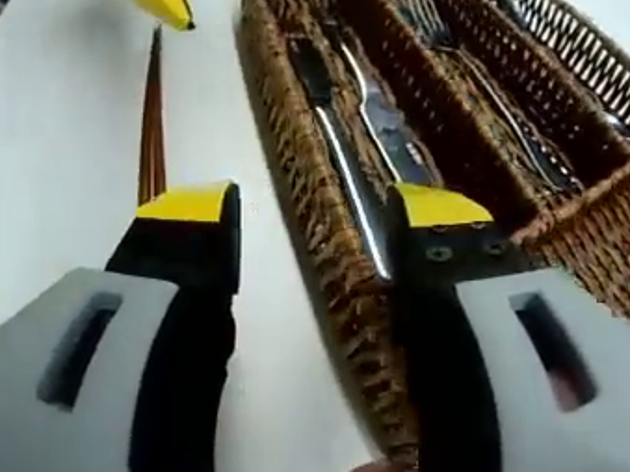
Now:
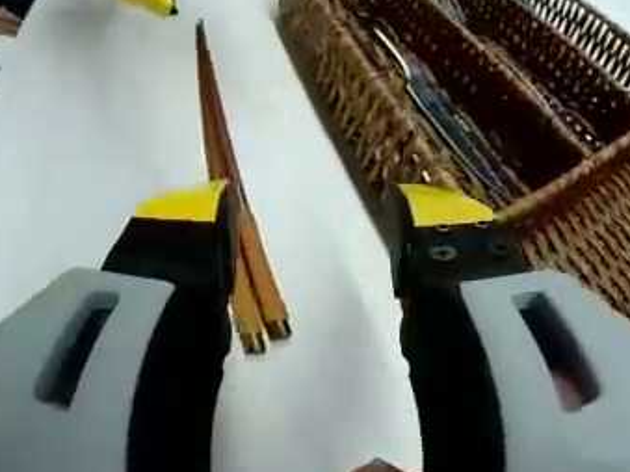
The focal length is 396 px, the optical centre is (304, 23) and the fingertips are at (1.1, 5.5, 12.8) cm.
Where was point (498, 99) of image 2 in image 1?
[456, 127]
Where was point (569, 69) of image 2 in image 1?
[551, 92]
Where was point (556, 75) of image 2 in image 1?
[536, 97]
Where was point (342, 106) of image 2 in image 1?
[280, 128]
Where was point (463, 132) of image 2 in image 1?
[414, 165]
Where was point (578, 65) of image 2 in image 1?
[561, 89]
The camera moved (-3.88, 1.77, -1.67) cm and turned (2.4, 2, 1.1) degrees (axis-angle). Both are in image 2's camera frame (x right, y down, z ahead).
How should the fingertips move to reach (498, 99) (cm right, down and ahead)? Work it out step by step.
Same point in image 1: (456, 127)
Lens distortion: too large to triangulate
Depth by eye ≈ 20.5 cm
Right of the camera ≈ 11.2 cm
Down from the camera ≈ 4.4 cm
Offset = (right, down, depth) - fingertips = (11.2, 4.4, 20.5) - (1.1, 5.5, 12.8) = (10.1, -1.1, 7.7) cm
Between the fingers? no
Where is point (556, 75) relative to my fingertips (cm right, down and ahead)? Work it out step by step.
Same point in image 1: (536, 97)
Lens distortion: too large to triangulate
Depth by eye ≈ 24.5 cm
Right of the camera ≈ 18.4 cm
Down from the camera ≈ 3.8 cm
Offset = (right, down, depth) - fingertips = (18.4, 3.8, 24.5) - (1.1, 5.5, 12.8) = (17.3, -1.7, 11.7) cm
Between the fingers? no
